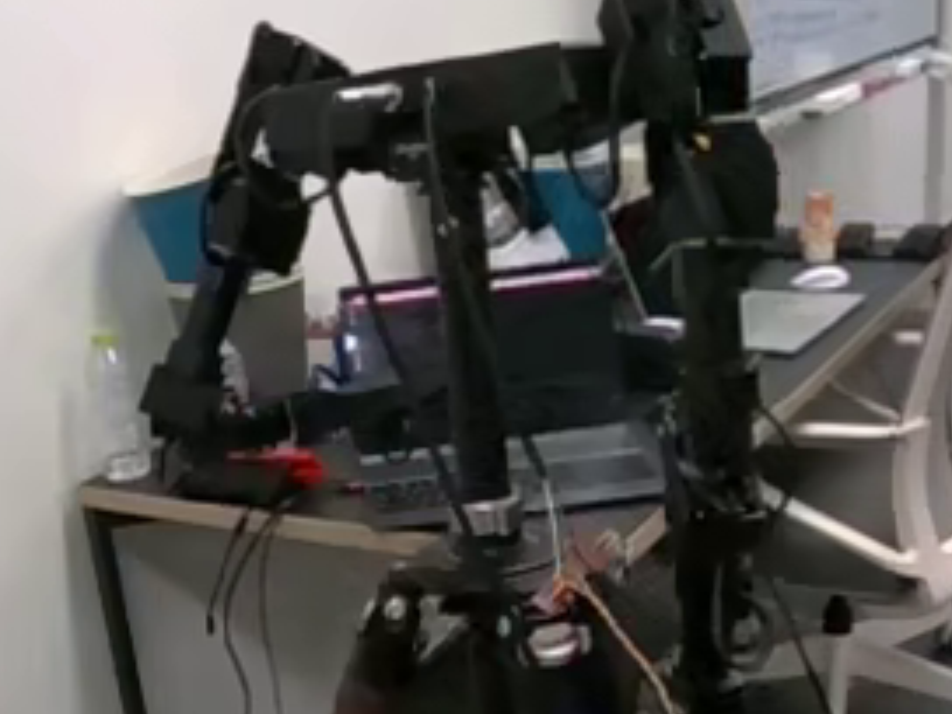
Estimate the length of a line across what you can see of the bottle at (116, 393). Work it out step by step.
Actual size: about 20.3 cm
Endpoints: (112, 333), (123, 479)
Size in pixels = sqrt((123 - 112)^2 + (479 - 333)^2) = 146 px
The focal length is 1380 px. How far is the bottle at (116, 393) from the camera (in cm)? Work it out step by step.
Distance from the camera = focal length * actual size / size in pixels = 1380 * 20.3 / 146 = 191.9 cm
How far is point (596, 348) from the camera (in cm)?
182.7
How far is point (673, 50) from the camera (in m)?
0.649
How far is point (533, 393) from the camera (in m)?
1.855
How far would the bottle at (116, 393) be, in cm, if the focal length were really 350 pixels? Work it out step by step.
Distance from the camera = focal length * actual size / size in pixels = 350 * 20.3 / 146 = 48.7 cm
